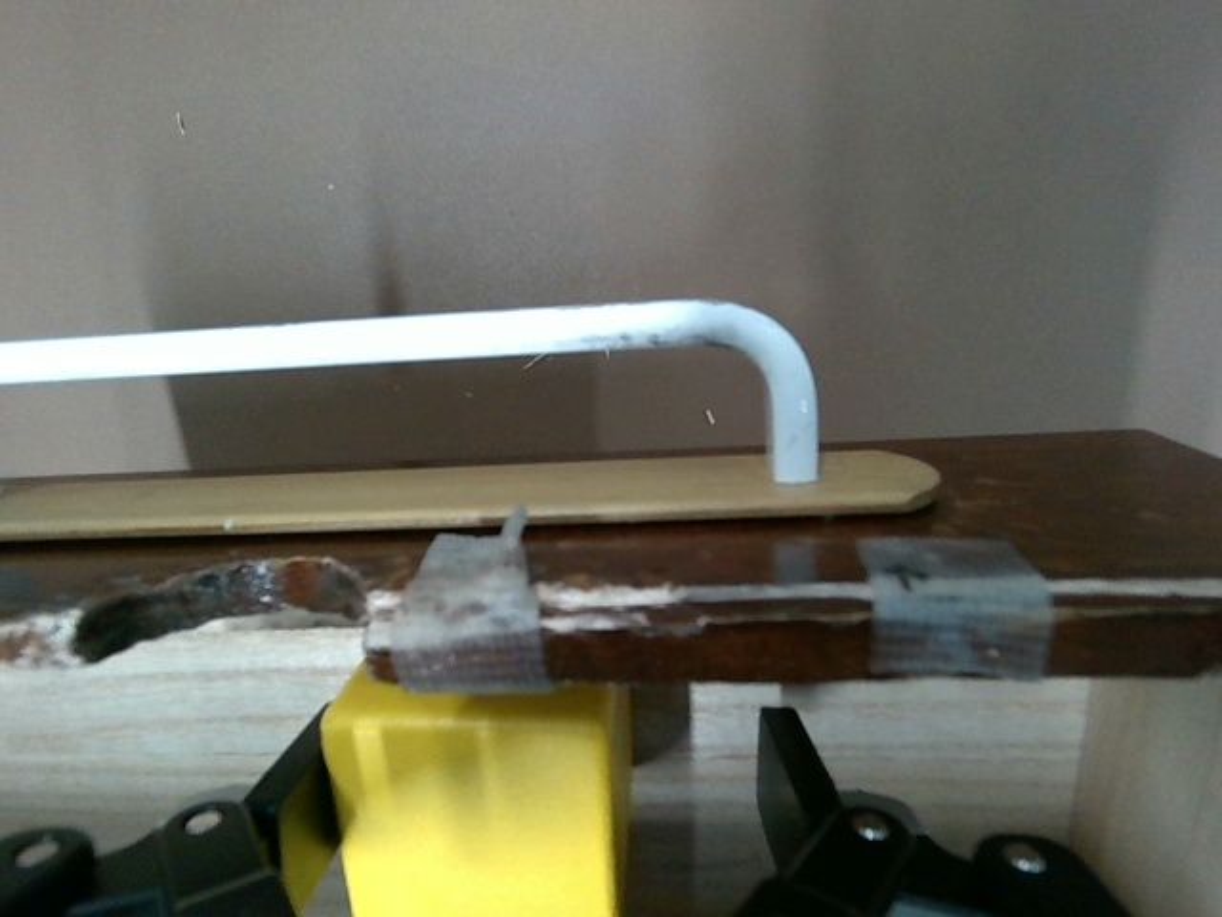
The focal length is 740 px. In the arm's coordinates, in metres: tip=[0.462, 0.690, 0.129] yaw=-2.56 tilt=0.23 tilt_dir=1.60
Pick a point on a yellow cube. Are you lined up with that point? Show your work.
Yellow cube: at (480, 803)
Spot straight below the gripper: (567, 730)
Offset right in the picture ≈ -0.009 m
Offset up in the picture ≈ 0.012 m (measured parallel to the ground, though from here the point appears below the landing spot)
Picture right, in the arm's axes = (cos(yaw), sin(yaw)) = (cos(-2.56), sin(-2.56)) = (-0.836, -0.549)
Picture up, in the arm's axes = (-sin(yaw), cos(yaw)) = (0.549, -0.836)
Move = offset right · picture right + offset up · picture up = -0.009 · (-0.836, -0.549) + 0.012 · (0.549, -0.836) = (0.014, -0.005) m
New position = tip + move = (0.462, 0.690) + (0.014, -0.005) = (0.476, 0.685) m
Distance to move = √(0.014² + (-0.005)²) = 0.015 m
Lined up (within 0.02 m)? 0.015 < 0.02, so yes
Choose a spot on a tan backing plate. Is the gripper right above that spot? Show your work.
Tan backing plate: at (480, 493)
Spot straight below the gripper: (567, 730)
Offset right in the picture ≈ -0.010 m
Offset up in the picture ≈ 0.063 m
Picture right, in the arm's axes = (cos(yaw), sin(yaw)) = (cos(-2.56), sin(-2.56)) = (-0.836, -0.549)
Picture up, in the arm's axes = (-sin(yaw), cos(yaw)) = (0.549, -0.836)
Move = offset right · picture right + offset up · picture up = -0.010 · (-0.836, -0.549) + 0.063 · (0.549, -0.836) = (0.043, -0.047) m
New position = tip + move = (0.462, 0.690) + (0.043, -0.047) = (0.505, 0.643) m
Distance to move = √(0.043² + (-0.047)²) = 0.064 m
Lined up (within 0.02 m)? 0.064 ≥ 0.02, so no
